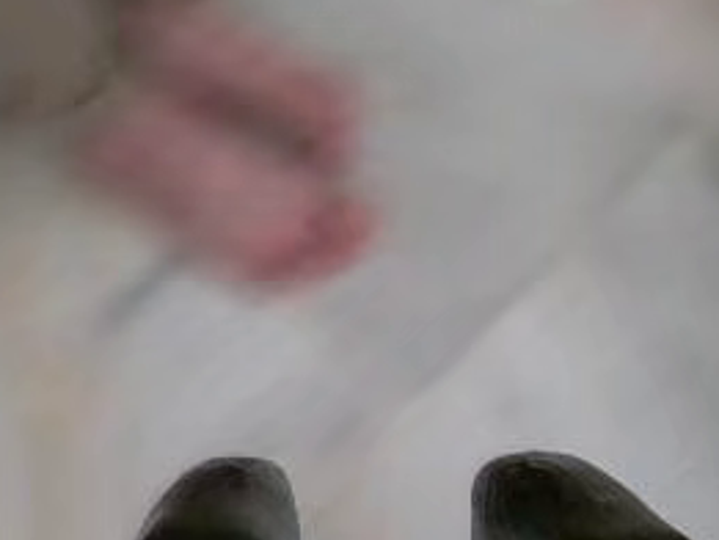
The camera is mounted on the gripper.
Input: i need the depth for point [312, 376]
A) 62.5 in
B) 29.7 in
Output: B
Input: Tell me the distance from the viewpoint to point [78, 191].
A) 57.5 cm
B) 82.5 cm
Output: B
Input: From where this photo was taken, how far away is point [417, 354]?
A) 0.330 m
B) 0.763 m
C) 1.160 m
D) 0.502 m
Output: B
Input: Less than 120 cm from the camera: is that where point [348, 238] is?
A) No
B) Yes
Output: B
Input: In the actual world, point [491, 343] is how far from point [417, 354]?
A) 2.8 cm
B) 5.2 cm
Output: B
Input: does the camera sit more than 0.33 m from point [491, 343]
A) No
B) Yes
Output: B
